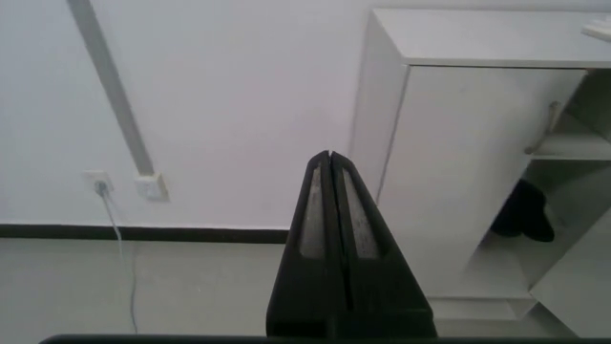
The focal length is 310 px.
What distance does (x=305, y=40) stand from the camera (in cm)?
58.3

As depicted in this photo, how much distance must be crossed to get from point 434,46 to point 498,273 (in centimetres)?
67.3

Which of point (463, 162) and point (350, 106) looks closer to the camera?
point (463, 162)

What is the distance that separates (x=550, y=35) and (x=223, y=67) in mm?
530

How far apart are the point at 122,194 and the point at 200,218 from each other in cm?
21.5

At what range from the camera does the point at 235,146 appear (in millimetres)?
744

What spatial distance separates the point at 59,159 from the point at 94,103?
219mm

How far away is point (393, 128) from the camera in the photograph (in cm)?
40.8

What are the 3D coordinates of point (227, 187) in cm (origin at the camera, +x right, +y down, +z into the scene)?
(-20.3, 3.1, 83.3)

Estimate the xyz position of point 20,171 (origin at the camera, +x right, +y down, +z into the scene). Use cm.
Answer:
(-73.3, -1.2, 80.4)

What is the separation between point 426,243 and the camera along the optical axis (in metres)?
0.586

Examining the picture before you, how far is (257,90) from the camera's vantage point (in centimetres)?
64.9

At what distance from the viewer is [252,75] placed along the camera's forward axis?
62.8cm

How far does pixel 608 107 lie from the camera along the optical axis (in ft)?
1.896

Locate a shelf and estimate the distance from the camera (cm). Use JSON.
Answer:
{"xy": [573, 148], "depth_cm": 53.3}

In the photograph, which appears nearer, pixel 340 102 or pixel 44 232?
pixel 340 102

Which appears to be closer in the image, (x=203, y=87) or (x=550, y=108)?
(x=550, y=108)

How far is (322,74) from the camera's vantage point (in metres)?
0.624
